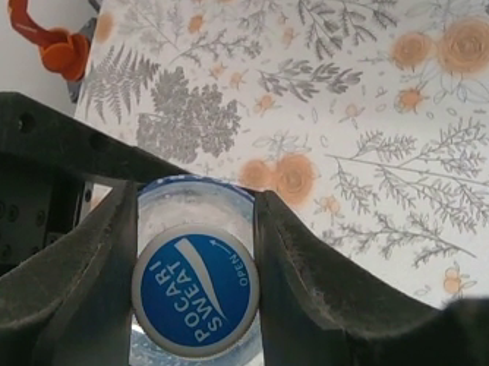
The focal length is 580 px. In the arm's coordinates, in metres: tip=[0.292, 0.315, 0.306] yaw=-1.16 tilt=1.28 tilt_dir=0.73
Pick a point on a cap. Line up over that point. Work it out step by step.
Cap: at (193, 286)
Going straight down, the gripper lands at: (198, 200)
Offset right in the image ~ 0.013 m
Offset up in the image ~ -0.022 m
Image right, in the arm's axes = (cos(yaw), sin(yaw)) = (cos(-1.16), sin(-1.16)) = (0.399, -0.917)
Image up, in the arm's axes = (-sin(yaw), cos(yaw)) = (0.917, 0.399)
Move = offset right * image right + offset up * image up = 0.013 * (0.399, -0.917) + (-0.022) * (0.917, 0.399) = (-0.015, -0.021) m
New position = tip + move = (0.292, 0.315) + (-0.015, -0.021) = (0.277, 0.294) m
Length of the move = sqrt((-0.015)**2 + (-0.021)**2) = 0.026 m
Already lined up (within 0.02 m)? 0.026 >= 0.02, so no
